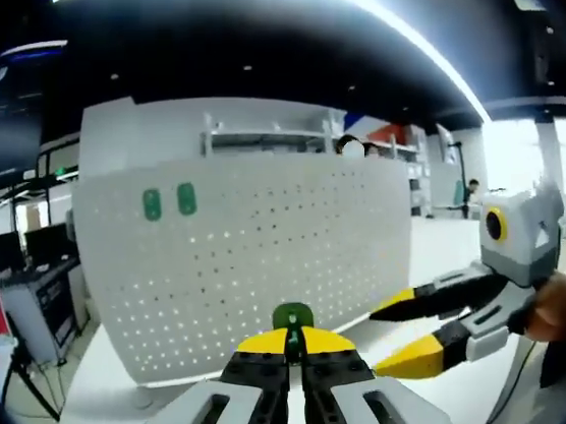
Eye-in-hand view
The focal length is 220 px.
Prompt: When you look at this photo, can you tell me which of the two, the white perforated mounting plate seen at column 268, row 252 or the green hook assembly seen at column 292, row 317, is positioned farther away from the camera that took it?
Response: white perforated mounting plate

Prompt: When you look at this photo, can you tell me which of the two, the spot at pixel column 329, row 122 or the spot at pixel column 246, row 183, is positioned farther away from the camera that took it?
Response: spot at pixel column 329, row 122

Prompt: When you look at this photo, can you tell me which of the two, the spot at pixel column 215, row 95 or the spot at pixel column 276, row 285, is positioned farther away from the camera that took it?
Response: spot at pixel column 215, row 95

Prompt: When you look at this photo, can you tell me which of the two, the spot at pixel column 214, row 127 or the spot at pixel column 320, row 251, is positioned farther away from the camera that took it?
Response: spot at pixel column 214, row 127

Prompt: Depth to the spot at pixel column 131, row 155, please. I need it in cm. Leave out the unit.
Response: 215.6

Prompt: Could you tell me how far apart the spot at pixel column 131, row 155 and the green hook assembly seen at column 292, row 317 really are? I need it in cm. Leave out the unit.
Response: 289.9

